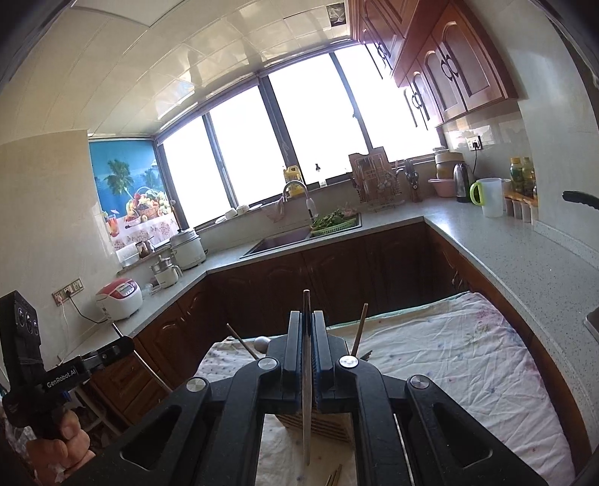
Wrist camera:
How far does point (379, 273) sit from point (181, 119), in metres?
Roughly 2.35 m in a straight line.
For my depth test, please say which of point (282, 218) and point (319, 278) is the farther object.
Point (282, 218) sits farther back.
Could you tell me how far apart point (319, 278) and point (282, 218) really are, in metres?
It's about 0.70 m.
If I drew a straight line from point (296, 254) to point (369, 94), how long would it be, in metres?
Around 1.47 m.
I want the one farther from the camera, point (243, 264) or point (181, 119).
Point (181, 119) is further.
